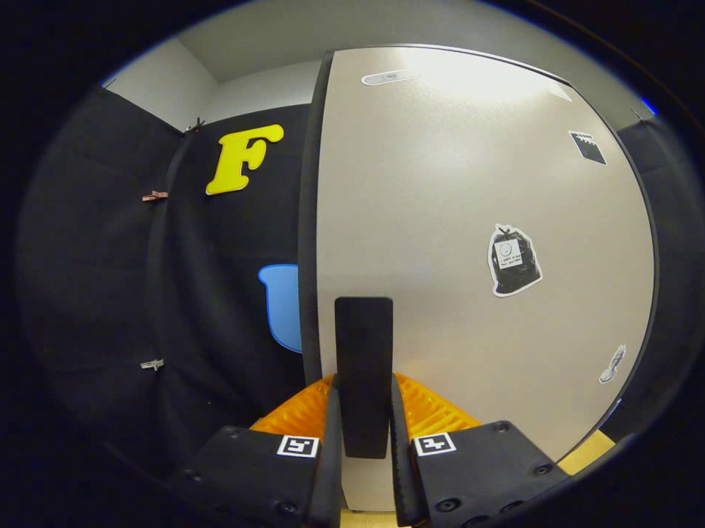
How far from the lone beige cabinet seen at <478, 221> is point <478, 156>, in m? approx. 0.061 m
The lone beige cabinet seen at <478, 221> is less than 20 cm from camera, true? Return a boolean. true
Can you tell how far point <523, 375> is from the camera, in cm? approx. 12.6 cm
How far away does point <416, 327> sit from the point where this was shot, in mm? approx. 146 mm
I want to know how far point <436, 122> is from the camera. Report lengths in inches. approx. 6.0 in
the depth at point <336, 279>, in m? approx. 0.160 m
